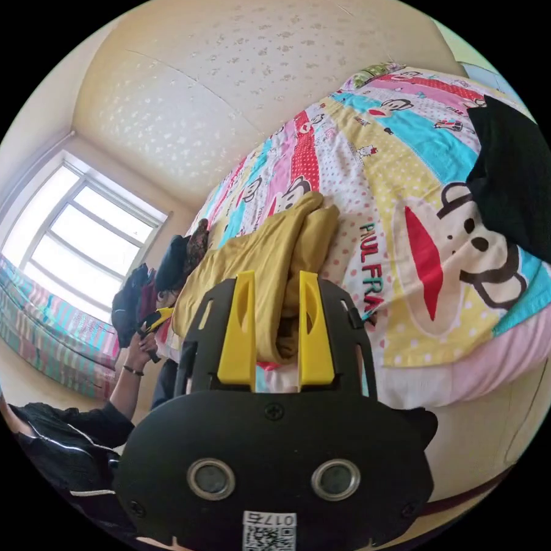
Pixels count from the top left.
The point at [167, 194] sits 1.812 m from the camera.
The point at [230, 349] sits 0.068 m from the camera.
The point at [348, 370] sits 0.060 m from the camera.
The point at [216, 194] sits 1.408 m from the camera.
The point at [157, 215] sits 1.781 m from the camera.
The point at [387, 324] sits 0.151 m from the camera.
